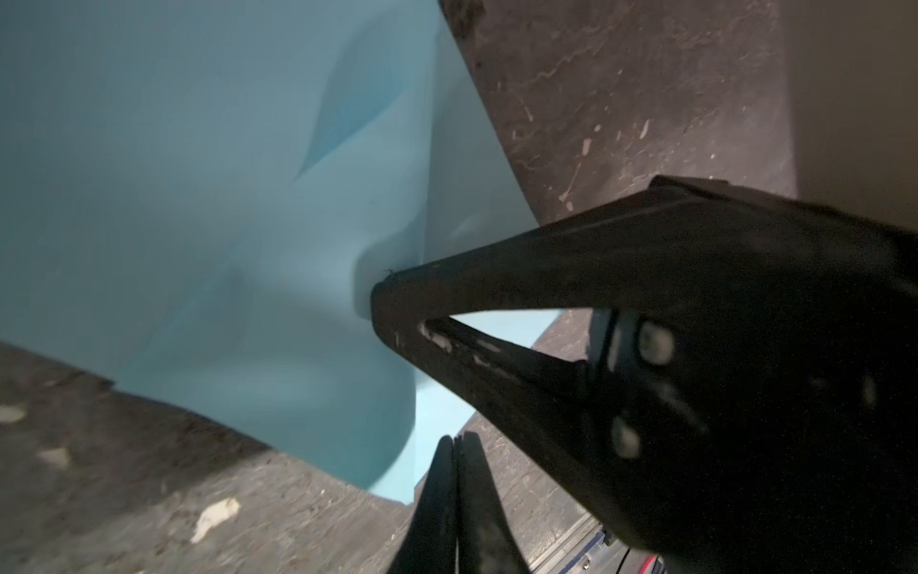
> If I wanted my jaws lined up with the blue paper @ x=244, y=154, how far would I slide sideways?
left 4.1 cm
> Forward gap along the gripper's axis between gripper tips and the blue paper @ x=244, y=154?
0.5 cm
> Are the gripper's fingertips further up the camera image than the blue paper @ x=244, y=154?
no
